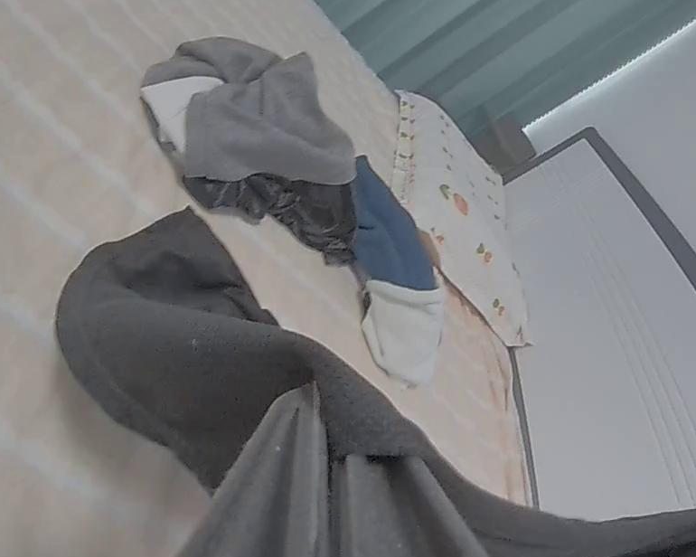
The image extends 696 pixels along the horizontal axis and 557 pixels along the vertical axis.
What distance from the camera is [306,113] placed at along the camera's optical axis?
0.49 m

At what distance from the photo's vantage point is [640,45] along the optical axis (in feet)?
4.61

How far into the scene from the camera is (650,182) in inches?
41.13

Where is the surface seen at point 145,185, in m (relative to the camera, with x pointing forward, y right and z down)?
(0.407, -0.188, -0.080)

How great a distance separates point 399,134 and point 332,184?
25.59 inches

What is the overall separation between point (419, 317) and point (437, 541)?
524 mm

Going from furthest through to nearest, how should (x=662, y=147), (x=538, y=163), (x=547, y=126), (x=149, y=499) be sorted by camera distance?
(x=547, y=126), (x=538, y=163), (x=662, y=147), (x=149, y=499)

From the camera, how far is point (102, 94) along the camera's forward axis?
1.293ft

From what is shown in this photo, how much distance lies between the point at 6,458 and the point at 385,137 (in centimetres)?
96.4

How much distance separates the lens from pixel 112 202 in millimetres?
368

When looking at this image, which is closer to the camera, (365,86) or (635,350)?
(635,350)

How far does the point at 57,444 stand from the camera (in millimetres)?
264

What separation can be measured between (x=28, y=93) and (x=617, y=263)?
3.516ft

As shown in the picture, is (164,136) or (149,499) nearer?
(149,499)

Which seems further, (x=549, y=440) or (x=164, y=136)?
(x=549, y=440)

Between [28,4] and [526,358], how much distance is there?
1.02 metres

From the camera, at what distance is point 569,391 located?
84.8 cm

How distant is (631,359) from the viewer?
798 millimetres

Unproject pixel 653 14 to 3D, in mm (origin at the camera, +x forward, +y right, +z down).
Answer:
(1326, 1129, -880)

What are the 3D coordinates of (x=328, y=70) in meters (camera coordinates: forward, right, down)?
(0.965, -0.042, -0.457)

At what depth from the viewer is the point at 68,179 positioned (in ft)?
1.10

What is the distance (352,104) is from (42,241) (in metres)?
0.80

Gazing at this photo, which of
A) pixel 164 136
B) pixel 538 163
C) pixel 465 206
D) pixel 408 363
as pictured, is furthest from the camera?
pixel 538 163
